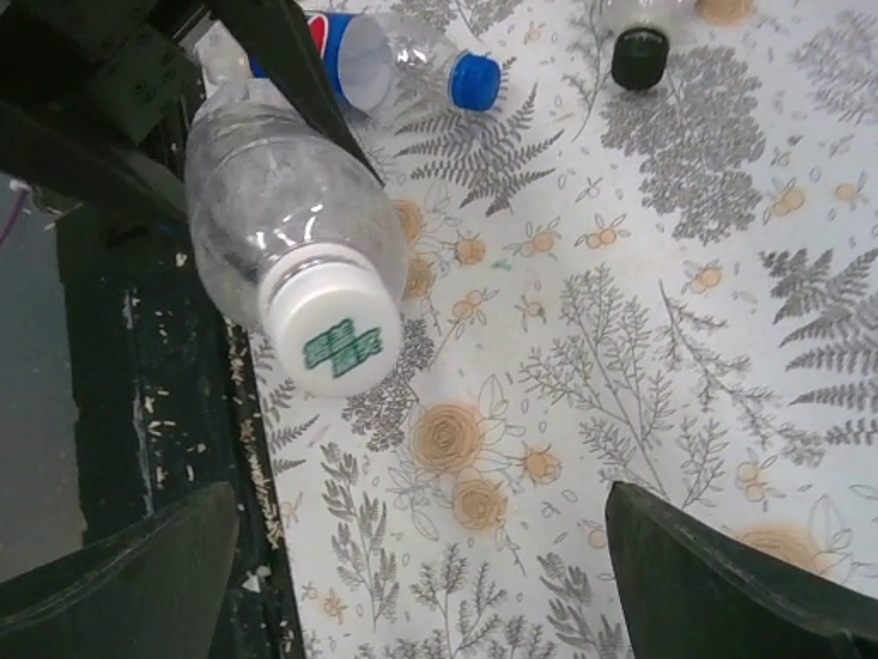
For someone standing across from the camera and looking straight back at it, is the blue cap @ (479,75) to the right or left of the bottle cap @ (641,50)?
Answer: right
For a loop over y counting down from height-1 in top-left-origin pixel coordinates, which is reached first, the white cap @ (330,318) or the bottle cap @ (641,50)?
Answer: the white cap
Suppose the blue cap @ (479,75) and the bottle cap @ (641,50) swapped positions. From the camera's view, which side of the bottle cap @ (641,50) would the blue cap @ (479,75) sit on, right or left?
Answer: right
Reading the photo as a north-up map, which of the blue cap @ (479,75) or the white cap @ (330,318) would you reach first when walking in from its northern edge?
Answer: the blue cap
